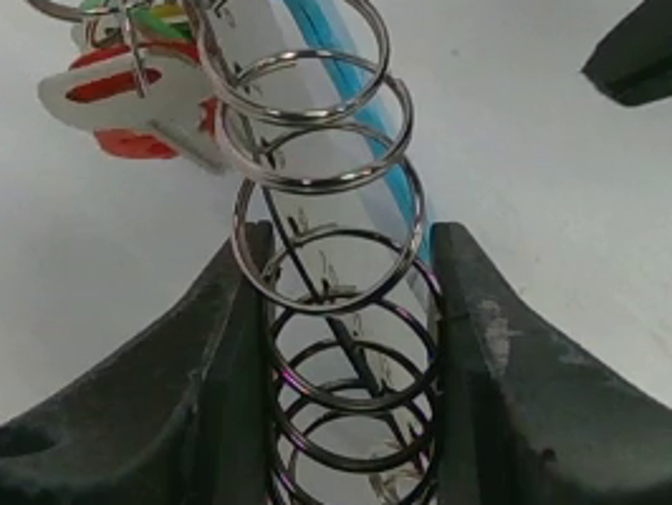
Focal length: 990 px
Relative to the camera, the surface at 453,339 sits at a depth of 10 centimetres.
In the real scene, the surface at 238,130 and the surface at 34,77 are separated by 18 centimetres, point to point.
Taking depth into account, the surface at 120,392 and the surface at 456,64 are 21 centimetres apart.
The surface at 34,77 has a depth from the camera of 27 centimetres.
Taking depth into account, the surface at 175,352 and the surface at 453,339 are 3 centimetres apart.
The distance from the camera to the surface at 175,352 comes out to 10 centimetres.
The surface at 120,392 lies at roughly 9 centimetres from the camera.
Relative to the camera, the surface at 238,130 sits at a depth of 11 centimetres.
